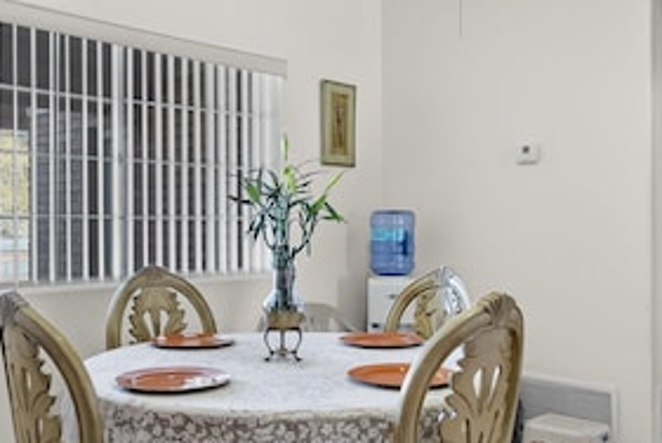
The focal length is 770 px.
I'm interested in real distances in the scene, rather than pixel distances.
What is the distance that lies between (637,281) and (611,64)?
3.42ft

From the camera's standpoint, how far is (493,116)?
13.8 ft

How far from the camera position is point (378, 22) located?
15.4 feet

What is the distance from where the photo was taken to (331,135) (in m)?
4.34

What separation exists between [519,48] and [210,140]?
169 centimetres

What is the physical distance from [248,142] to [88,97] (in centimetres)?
94

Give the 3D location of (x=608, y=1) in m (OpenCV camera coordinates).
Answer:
(1.33, -1.06, 3.80)

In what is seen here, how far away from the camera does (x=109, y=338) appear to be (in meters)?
2.80

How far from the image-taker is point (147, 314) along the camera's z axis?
9.89 ft

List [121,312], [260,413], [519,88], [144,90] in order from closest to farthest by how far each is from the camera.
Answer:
[260,413]
[121,312]
[144,90]
[519,88]

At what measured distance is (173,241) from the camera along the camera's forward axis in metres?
3.59

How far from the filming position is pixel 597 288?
12.6 feet

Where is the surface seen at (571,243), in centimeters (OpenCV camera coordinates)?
(120, 12, 392)

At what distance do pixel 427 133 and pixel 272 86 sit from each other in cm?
97

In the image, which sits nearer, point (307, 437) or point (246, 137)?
point (307, 437)

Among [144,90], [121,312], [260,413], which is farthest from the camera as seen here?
[144,90]

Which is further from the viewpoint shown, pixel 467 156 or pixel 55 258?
pixel 467 156

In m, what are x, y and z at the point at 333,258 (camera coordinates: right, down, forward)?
(0.01, 0.21, 4.39)

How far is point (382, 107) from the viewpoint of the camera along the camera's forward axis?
185 inches

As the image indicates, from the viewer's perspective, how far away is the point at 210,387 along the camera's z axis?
6.34ft

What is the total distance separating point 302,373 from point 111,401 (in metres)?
0.55

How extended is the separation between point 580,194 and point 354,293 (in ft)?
4.57

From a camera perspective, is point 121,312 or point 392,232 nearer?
point 121,312
